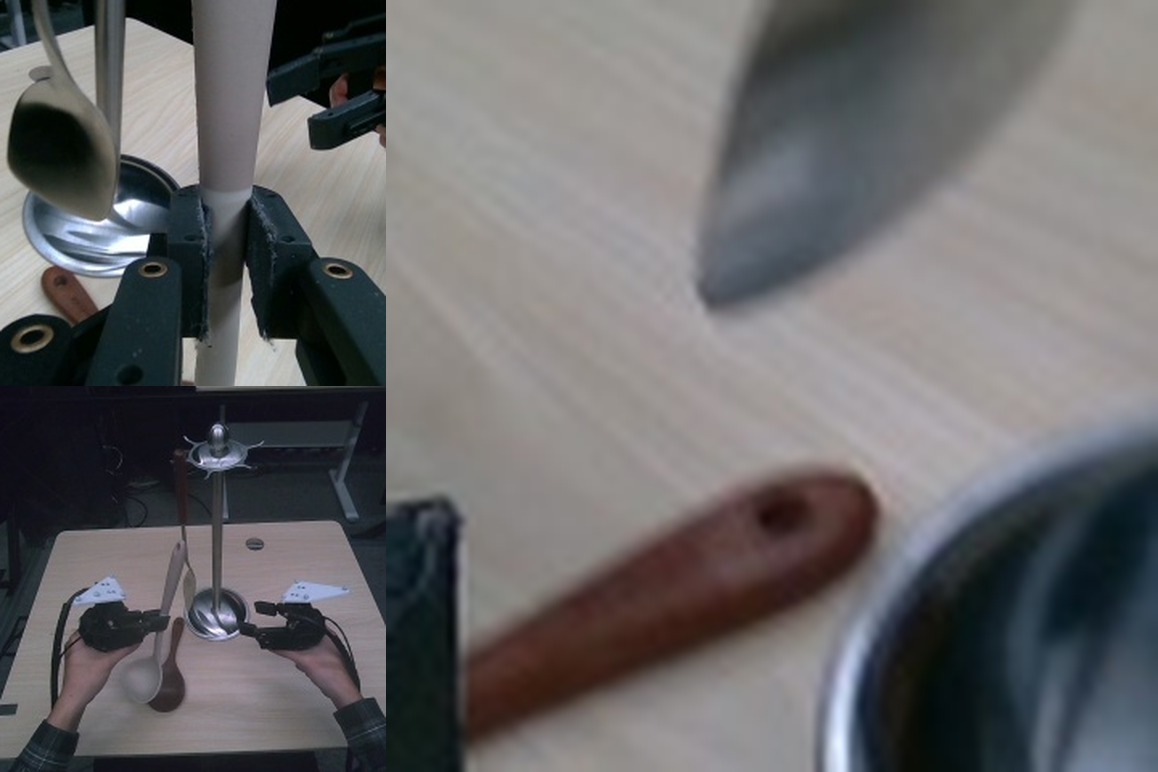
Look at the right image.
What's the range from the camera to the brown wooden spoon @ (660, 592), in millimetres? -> 288 mm
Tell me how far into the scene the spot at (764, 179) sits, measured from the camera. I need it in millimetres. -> 216 mm
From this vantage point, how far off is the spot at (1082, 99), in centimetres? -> 40.9 cm
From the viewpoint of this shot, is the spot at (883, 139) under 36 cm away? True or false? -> True
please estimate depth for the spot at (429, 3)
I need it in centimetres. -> 48.6 cm
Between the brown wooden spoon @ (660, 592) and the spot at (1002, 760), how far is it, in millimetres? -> 64 mm
